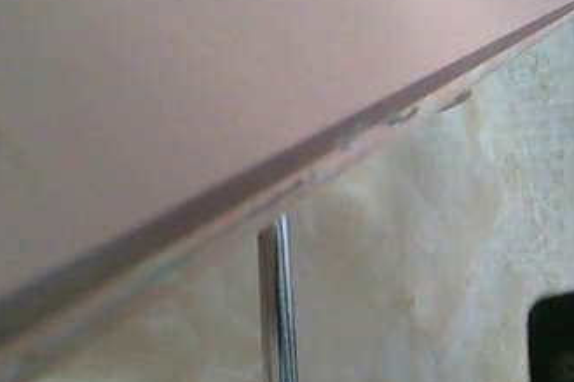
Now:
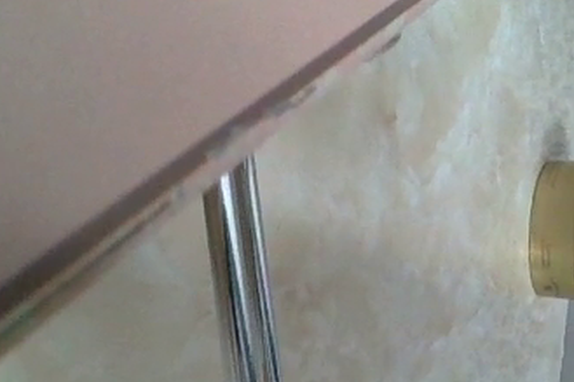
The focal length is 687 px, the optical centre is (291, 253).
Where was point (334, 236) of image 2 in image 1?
out of view
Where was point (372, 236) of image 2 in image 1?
out of view
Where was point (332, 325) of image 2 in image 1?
out of view
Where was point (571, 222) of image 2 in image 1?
out of view
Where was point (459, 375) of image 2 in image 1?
out of view
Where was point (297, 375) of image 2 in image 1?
out of view
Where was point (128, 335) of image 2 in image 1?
out of view
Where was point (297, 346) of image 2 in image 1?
out of view
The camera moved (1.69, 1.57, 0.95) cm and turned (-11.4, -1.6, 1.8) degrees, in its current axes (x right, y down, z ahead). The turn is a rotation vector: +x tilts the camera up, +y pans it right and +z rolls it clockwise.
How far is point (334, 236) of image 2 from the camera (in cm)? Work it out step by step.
Match in image 1: out of view, so can't triangulate
Depth ≈ 23.5 cm
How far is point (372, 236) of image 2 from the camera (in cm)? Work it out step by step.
Match in image 1: out of view, so can't triangulate
Depth ≈ 25.9 cm
